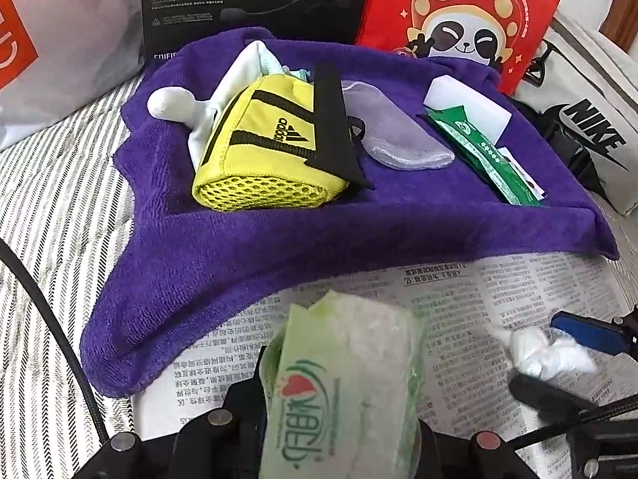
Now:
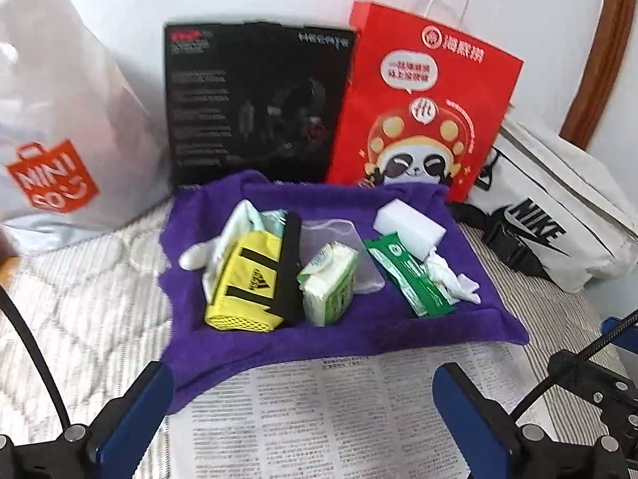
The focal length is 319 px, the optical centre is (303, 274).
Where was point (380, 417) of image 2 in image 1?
[499, 360]
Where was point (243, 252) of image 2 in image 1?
[257, 94]
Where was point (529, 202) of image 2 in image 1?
[587, 104]
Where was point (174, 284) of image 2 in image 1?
[140, 152]
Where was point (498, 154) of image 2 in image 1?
[550, 48]
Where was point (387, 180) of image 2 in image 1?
[432, 52]
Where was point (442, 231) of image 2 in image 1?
[508, 116]
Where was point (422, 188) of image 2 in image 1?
[474, 68]
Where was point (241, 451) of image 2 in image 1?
hidden
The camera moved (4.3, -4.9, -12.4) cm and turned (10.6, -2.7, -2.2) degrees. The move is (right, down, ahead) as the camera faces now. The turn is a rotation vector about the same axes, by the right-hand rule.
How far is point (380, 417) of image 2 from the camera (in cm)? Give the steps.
Same point in image 1: (499, 360)
Lens distortion: too large to triangulate
Estimated depth ~ 25.1 cm
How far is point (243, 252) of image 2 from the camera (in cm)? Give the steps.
Same point in image 1: (257, 94)
Lens distortion: too large to triangulate
Estimated depth ~ 29.7 cm
